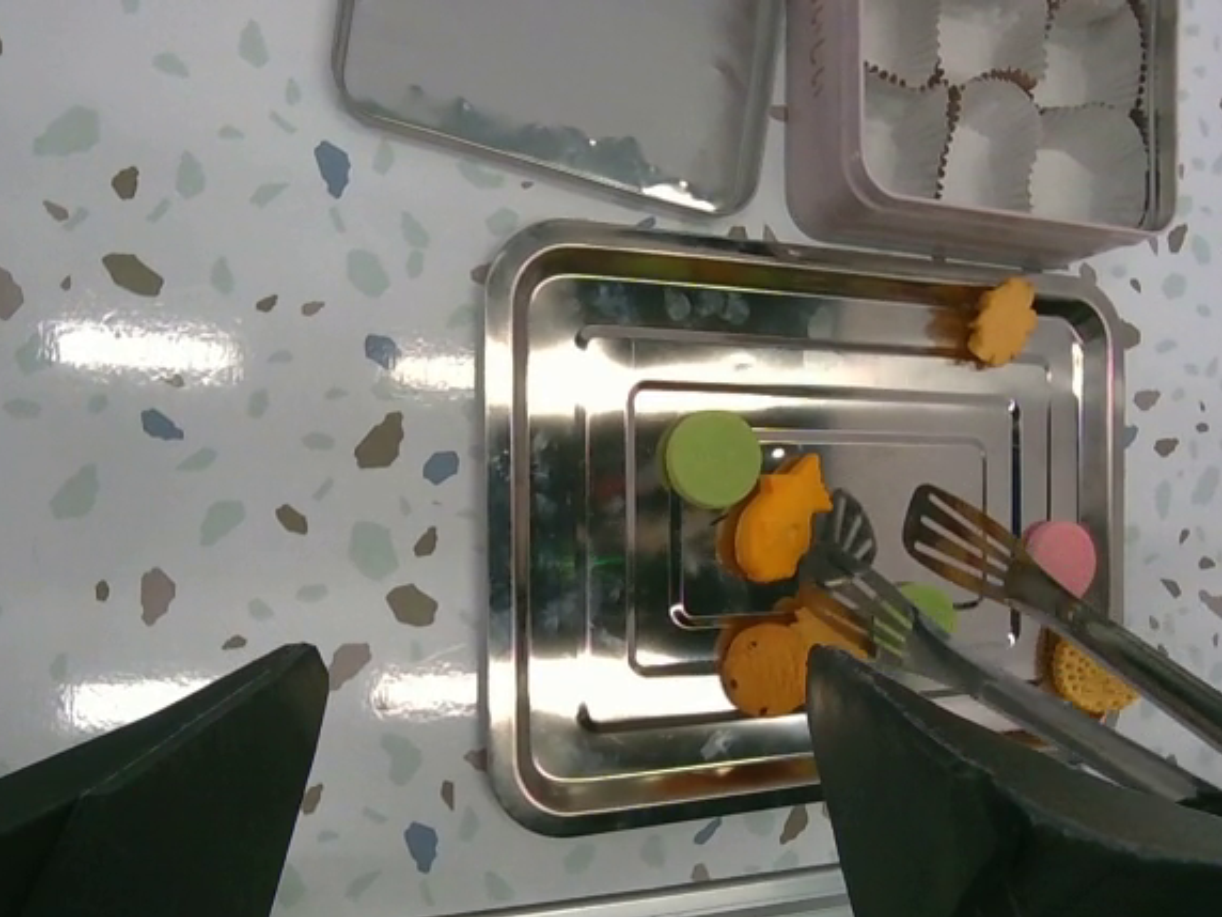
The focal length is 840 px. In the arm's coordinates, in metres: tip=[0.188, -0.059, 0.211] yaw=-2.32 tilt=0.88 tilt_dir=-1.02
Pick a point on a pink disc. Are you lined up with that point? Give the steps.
Pink disc: pixel (1060, 546)
Where the gripper would land if it went straight down: (430, 577)
Error right in the image ≈ 0.327 m
Error up in the image ≈ 0.010 m
Image right, in the arm's axes = (cos(yaw), sin(yaw)) = (cos(-2.32), sin(-2.32)) = (-0.681, -0.732)
Image up, in the arm's axes = (-sin(yaw), cos(yaw)) = (0.732, -0.681)
Move = error right × image right + error up × image up = 0.327 × (-0.681, -0.732) + 0.010 × (0.732, -0.681) = (-0.215, -0.246) m
New position = tip + move = (0.188, -0.059) + (-0.215, -0.246) = (-0.027, -0.305) m
Distance to move = √((-0.215)² + (-0.246)²) = 0.327 m
Lined up (within 0.02 m)? 0.327 ≥ 0.02, so no
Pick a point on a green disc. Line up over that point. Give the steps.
Green disc: pixel (710, 447)
Where the gripper would land if it went straight down: (430, 577)
Error right in the image ≈ 0.121 m
Error up in the image ≈ 0.055 m
Image right, in the arm's axes = (cos(yaw), sin(yaw)) = (cos(-2.32), sin(-2.32)) = (-0.681, -0.732)
Image up, in the arm's axes = (-sin(yaw), cos(yaw)) = (0.732, -0.681)
Move = error right × image right + error up × image up = 0.121 × (-0.681, -0.732) + 0.055 × (0.732, -0.681) = (-0.042, -0.126) m
New position = tip + move = (0.188, -0.059) + (-0.042, -0.126) = (0.146, -0.185) m
Distance to move = √((-0.042)² + (-0.126)²) = 0.133 m
Lined up before the move (within 0.02 m)? 0.133 ≥ 0.02, so no
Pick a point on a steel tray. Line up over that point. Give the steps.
Steel tray: pixel (620, 330)
Where the gripper would land if it went straight down: (430, 577)
Error right in the image ≈ 0.081 m
Error up in the image ≈ 0.105 m
Image right, in the arm's axes = (cos(yaw), sin(yaw)) = (cos(-2.32), sin(-2.32)) = (-0.681, -0.732)
Image up, in the arm's axes = (-sin(yaw), cos(yaw)) = (0.732, -0.681)
Move = error right × image right + error up × image up = 0.081 × (-0.681, -0.732) + 0.105 × (0.732, -0.681) = (0.022, -0.131) m
New position = tip + move = (0.188, -0.059) + (0.022, -0.131) = (0.210, -0.190) m
Distance to move = √(0.022² + (-0.131)²) = 0.133 m
Lined up before the move (within 0.02 m)? 0.133 ≥ 0.02, so no
